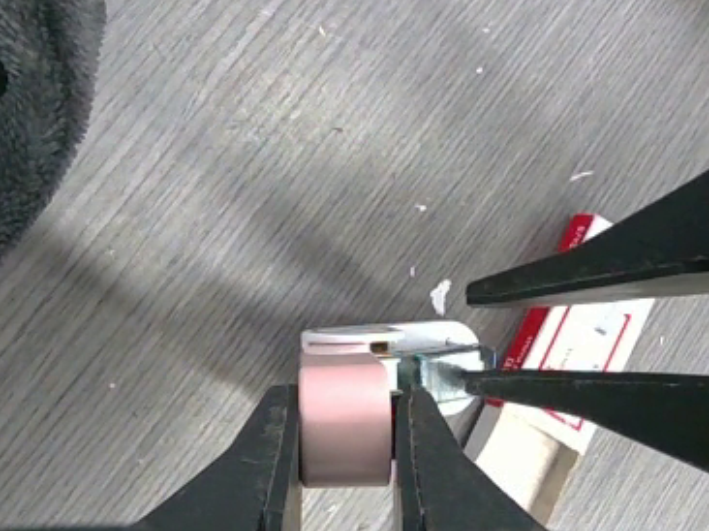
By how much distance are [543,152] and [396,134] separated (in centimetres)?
5.3

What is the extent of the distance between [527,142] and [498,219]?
2.6cm

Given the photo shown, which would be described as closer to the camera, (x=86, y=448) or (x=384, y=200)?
(x=86, y=448)

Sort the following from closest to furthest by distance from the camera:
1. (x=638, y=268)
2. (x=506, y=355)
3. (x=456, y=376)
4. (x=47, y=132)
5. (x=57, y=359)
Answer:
(x=47, y=132)
(x=638, y=268)
(x=57, y=359)
(x=456, y=376)
(x=506, y=355)

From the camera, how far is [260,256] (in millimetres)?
202

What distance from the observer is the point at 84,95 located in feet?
0.384

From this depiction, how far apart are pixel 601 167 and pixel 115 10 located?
6.18 inches

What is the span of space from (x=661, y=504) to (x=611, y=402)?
0.499 feet

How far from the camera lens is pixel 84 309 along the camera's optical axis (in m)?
0.183

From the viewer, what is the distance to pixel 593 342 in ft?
0.795

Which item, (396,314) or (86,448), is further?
(396,314)

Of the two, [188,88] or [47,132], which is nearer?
[47,132]

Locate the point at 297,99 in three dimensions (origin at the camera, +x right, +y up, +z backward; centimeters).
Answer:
(-1.5, 4.3, -20.4)

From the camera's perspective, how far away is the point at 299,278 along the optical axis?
20.7 centimetres

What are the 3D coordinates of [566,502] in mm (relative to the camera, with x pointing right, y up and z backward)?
(73, -82, -257)

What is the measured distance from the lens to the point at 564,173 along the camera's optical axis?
0.246 m

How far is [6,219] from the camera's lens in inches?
4.66

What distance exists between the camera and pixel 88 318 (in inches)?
7.20

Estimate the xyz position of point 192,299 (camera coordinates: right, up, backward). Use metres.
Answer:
(-0.041, -0.009, -0.194)

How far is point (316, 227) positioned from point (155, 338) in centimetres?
5.2

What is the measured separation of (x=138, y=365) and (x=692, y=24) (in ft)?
0.708

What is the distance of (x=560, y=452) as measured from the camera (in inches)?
9.90

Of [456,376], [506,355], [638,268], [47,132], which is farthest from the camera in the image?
[506,355]
